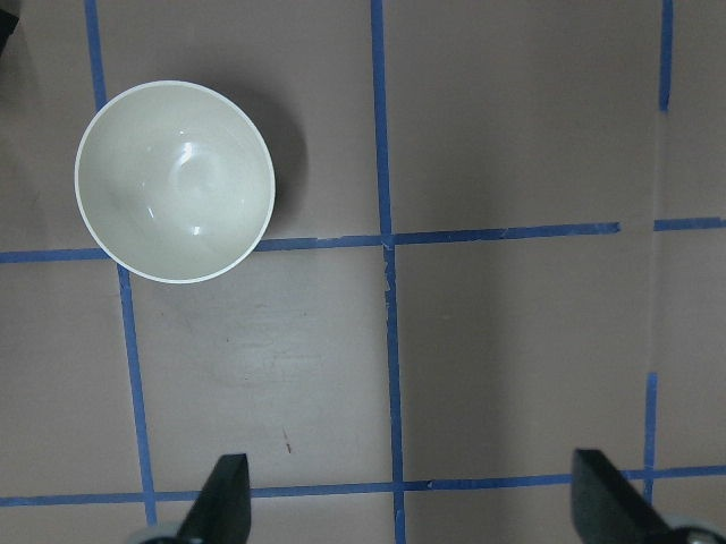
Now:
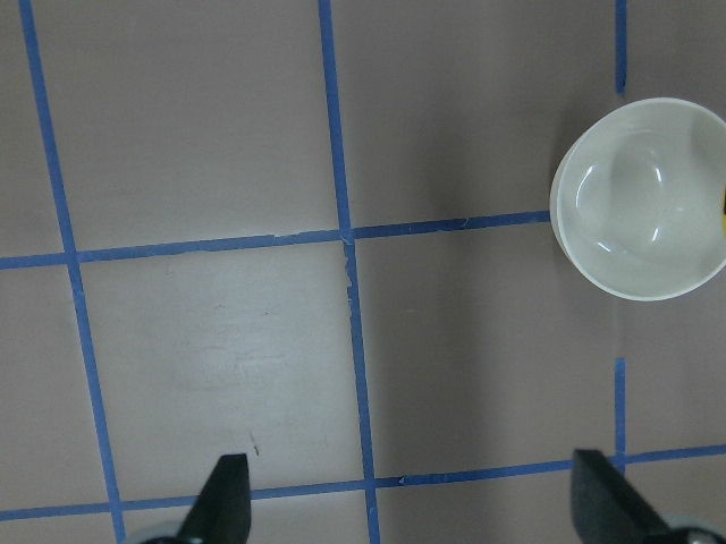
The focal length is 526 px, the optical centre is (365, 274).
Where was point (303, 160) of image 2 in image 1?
[348, 166]
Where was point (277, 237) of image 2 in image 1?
[320, 240]
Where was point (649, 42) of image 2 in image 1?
[693, 62]
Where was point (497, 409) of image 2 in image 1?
[528, 418]
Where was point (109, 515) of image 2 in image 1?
[142, 505]
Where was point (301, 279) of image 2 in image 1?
[340, 282]
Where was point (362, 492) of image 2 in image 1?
[390, 494]
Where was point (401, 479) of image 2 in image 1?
[429, 483]
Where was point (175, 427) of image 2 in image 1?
[211, 422]
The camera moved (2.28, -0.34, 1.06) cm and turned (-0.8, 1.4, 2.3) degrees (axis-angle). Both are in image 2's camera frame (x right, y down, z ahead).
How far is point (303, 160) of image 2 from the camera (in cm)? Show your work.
Same point in image 1: (348, 166)
Lens distortion: small
Without the rotation = (348, 166) rotated by (0.8, -1.4, -2.3) degrees = (331, 159)
Shift in x = 331 - 303 = 28 px
Pixels from centre = 331 - 365 = -34 px
Depth = (focal length · move right - pixels from centre · move ahead) / shift = (526 · 2.28 - (-34) · 1.06) / 28 = (1199.28 - (-36.04)) / 28 = 1235.32 / 28 = 44.1 cm
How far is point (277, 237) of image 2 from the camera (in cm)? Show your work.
Same point in image 1: (320, 240)
Lens distortion: small
Without the rotation = (320, 240) rotated by (0.8, -1.4, -2.3) degrees = (305, 235)
Shift in x = 305 - 277 = 28 px
Pixels from centre = 305 - 365 = -60 px
Depth = (focal length · move right - pixels from centre · move ahead) / shift = (526 · 2.28 - (-60) · 1.06) / 28 = (1199.28 - (-63.6)) / 28 = 1262.88 / 28 = 45.1 cm
